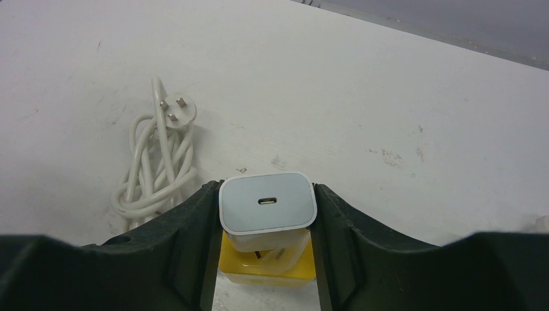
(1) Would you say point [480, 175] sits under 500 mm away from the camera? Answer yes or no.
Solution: yes
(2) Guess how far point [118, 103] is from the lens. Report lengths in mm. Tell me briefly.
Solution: Roughly 333 mm from the viewpoint.
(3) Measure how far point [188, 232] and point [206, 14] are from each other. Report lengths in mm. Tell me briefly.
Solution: Approximately 397 mm.
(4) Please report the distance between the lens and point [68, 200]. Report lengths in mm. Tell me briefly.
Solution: I'd say 277 mm.
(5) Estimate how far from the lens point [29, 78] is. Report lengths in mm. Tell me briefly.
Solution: I'd say 350 mm.
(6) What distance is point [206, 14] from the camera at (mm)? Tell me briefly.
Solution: Roughly 409 mm from the viewpoint.
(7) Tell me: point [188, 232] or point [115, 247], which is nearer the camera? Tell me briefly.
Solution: Pretty sure it's point [115, 247].
